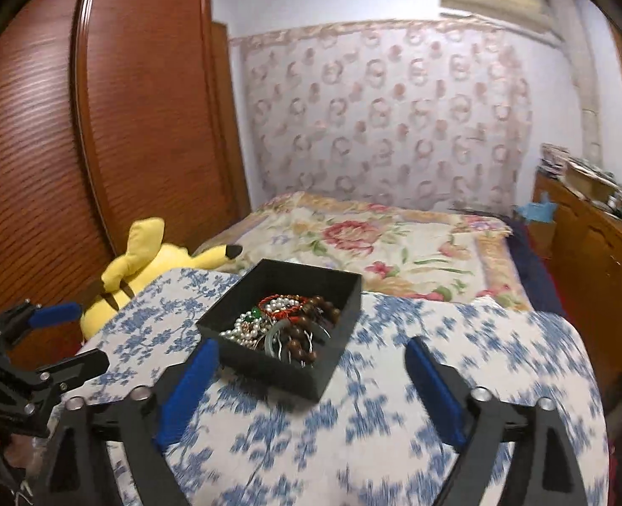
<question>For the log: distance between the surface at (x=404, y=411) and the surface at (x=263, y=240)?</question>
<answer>946 mm.</answer>
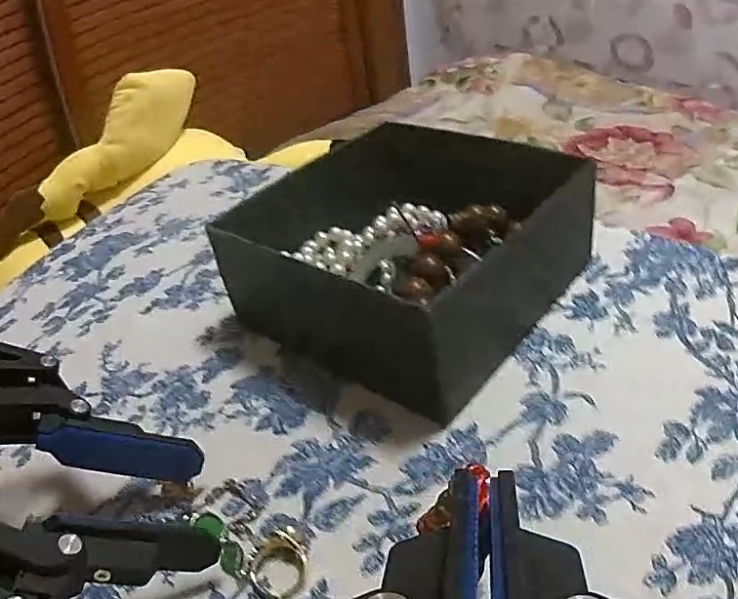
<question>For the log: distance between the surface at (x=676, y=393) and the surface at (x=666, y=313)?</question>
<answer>50 mm.</answer>
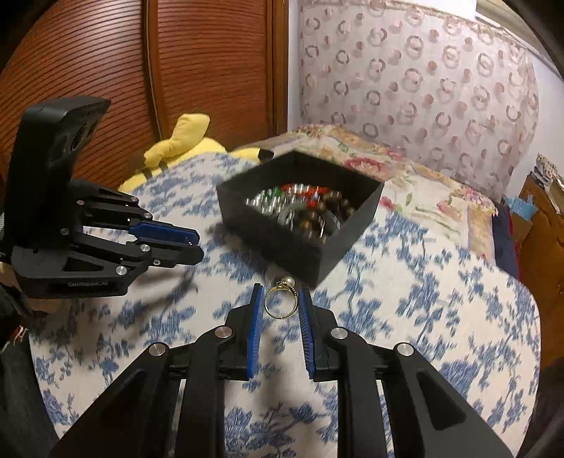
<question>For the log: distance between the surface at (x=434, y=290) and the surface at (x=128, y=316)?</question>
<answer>301 mm.</answer>
